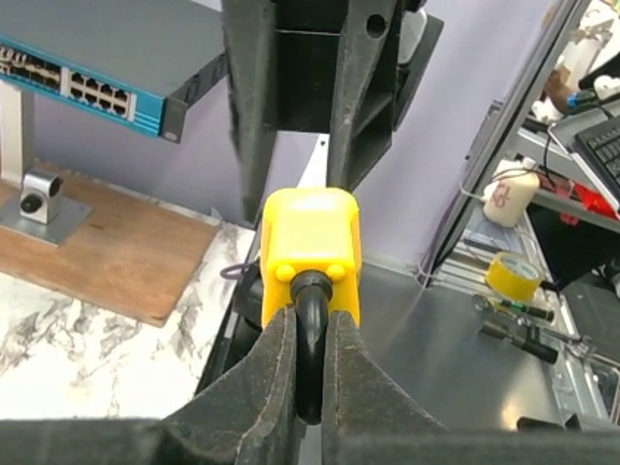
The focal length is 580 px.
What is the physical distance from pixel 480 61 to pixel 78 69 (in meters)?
0.53

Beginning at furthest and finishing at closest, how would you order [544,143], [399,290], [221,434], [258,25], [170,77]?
[399,290] → [544,143] → [170,77] → [258,25] → [221,434]

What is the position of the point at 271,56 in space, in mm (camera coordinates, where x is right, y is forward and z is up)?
(-16, 243, 73)

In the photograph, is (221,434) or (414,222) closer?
(221,434)

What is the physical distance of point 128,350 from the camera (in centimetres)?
69.2

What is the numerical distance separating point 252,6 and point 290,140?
26.51 inches

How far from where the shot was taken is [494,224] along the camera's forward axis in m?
1.22

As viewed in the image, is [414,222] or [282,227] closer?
[282,227]

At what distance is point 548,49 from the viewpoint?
2.464 feet

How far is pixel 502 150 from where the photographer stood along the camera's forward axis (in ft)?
2.75

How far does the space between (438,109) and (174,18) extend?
0.39m

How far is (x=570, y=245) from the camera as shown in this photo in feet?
4.94

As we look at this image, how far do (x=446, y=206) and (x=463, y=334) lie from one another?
0.21 metres

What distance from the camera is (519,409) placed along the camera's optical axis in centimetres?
80.5

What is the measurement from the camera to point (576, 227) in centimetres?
145.7

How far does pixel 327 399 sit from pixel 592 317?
9.248 ft

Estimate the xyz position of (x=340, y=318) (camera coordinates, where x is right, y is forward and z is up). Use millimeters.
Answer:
(7, 133, -20)

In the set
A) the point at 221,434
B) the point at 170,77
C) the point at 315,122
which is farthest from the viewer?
the point at 170,77

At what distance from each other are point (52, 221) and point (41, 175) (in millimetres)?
67

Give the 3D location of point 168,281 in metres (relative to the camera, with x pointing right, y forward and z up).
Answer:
(-0.191, 0.791, -0.067)

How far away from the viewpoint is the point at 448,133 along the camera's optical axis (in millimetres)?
866

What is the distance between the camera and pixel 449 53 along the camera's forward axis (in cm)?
80.1

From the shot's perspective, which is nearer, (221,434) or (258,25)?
(221,434)
